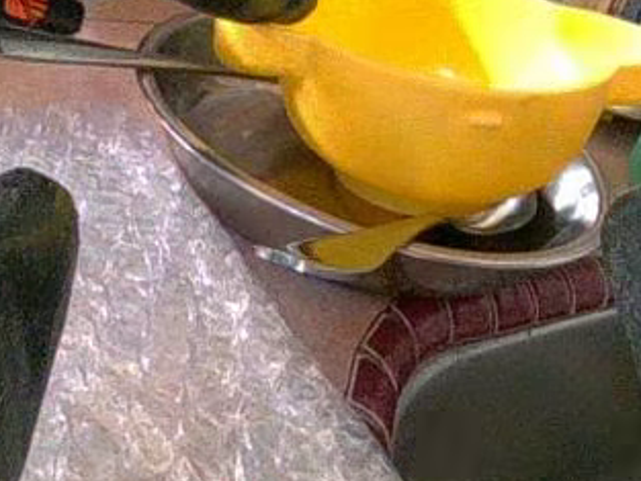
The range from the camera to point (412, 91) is 0.22 metres.
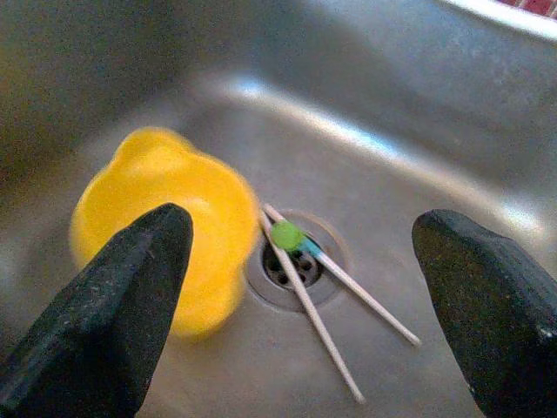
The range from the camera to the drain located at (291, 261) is 0.28 metres.
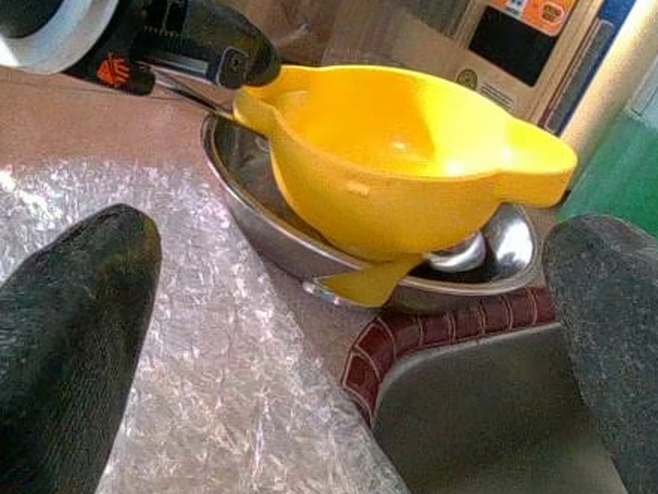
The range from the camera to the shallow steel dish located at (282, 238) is 0.22 metres.
